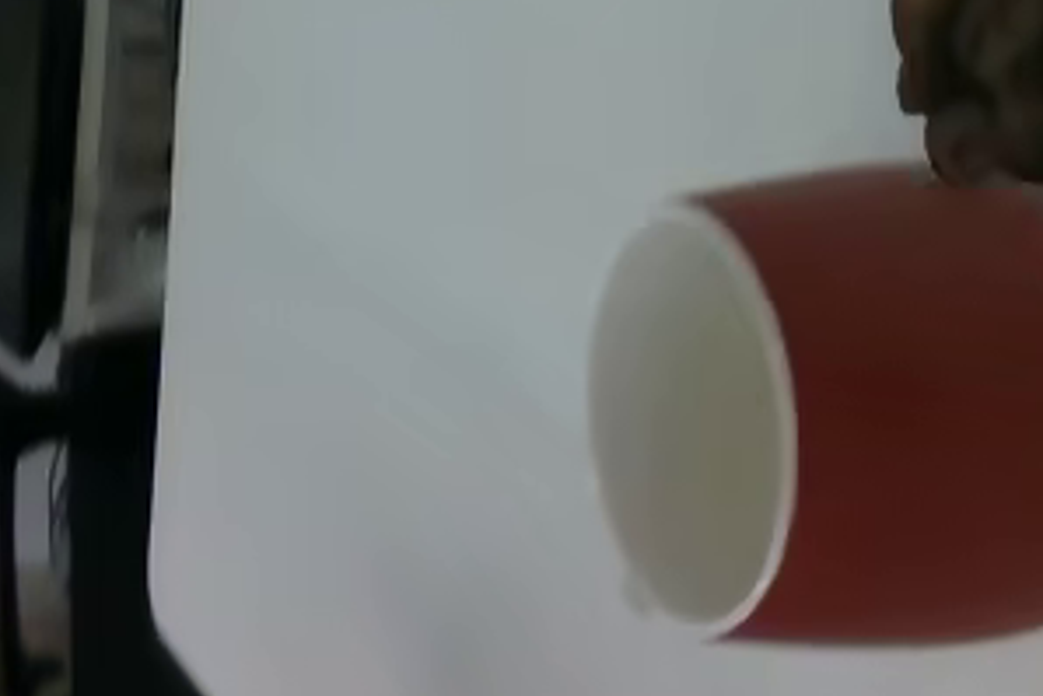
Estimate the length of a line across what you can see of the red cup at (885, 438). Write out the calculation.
Physical span ≈ 8.5 cm
Edge pixels: (885, 166), (885, 645)
Span in the image = 645 - 166 = 479 px
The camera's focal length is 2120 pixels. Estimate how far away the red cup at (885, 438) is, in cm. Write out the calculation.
Depth = focal length * physical span / span in the image = 2120 * 8.5 / 479 = 37.6 cm
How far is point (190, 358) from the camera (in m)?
0.911
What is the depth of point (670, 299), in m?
0.401
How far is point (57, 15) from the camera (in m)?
1.338
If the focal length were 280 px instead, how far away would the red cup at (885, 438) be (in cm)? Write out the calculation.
Depth = focal length * physical span / span in the image = 280 * 8.5 / 479 = 5.0 cm
